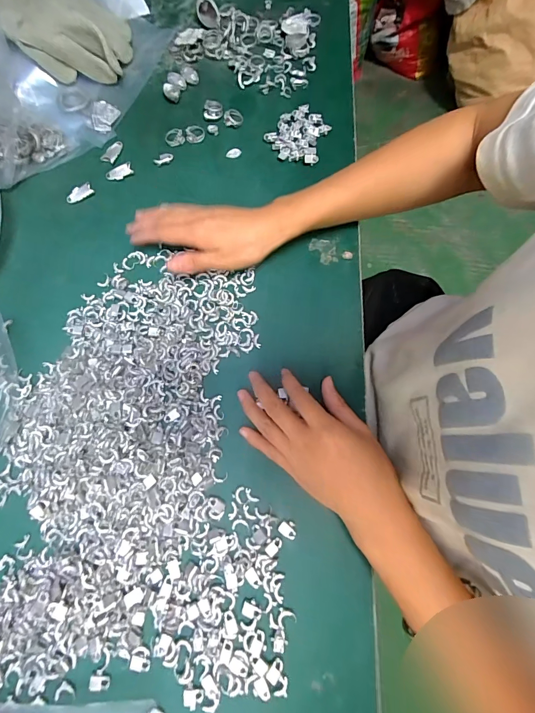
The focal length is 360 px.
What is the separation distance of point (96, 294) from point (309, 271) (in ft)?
0.725

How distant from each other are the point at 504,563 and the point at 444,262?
1195 mm

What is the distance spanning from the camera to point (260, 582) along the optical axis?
313 millimetres

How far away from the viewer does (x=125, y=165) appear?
14.89 inches

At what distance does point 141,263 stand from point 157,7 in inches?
15.12

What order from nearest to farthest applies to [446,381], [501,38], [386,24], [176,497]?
[446,381], [176,497], [501,38], [386,24]

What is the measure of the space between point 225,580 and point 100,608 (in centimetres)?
10.1

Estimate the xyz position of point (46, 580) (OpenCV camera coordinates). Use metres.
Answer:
(-0.181, 0.180, 0.294)

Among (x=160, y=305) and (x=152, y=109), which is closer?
(x=160, y=305)

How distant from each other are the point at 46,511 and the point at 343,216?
0.379 metres

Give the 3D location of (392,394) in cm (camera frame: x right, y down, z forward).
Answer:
(10.5, 3.1, 32.0)

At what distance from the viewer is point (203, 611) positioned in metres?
0.304

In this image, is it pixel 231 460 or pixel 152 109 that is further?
pixel 152 109

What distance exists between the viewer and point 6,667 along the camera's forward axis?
0.288m

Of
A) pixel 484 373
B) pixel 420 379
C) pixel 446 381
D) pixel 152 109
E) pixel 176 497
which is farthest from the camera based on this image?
pixel 152 109

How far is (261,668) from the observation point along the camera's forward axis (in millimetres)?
301

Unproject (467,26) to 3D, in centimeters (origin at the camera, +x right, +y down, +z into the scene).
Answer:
(60.7, -101.6, 106.4)

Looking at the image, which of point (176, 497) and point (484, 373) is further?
point (176, 497)

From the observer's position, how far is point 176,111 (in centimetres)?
39.9

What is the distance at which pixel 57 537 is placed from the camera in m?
0.307

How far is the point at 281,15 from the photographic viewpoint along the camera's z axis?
0.433 m

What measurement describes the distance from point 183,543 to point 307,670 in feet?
0.443

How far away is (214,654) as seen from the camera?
0.984 ft
